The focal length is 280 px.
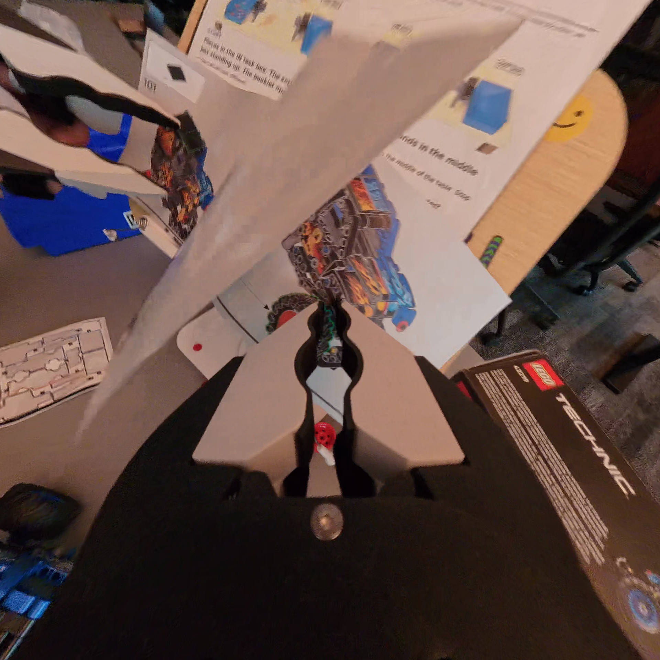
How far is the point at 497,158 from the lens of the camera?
0.158 m

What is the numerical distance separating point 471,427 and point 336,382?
84 millimetres

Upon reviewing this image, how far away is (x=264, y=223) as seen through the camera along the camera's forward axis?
0.111 m

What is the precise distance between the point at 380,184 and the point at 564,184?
0.102 meters

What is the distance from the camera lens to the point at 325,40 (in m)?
0.133

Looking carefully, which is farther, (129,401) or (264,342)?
(129,401)

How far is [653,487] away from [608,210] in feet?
3.570

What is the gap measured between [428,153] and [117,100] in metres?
0.224

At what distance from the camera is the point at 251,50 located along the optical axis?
21.4cm

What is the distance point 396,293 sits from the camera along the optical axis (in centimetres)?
14.5

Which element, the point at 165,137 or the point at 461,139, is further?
the point at 165,137

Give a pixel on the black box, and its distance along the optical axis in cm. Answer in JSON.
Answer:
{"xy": [557, 450], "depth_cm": 16.2}

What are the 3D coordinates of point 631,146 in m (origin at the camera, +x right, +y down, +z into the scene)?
(0.810, -0.492, 0.744)

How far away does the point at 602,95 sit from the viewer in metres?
0.145

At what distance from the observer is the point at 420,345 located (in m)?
0.144

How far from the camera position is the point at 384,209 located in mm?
144

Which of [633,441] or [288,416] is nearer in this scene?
[288,416]

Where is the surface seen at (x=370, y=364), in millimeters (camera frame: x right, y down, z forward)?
(13, 11, 91)
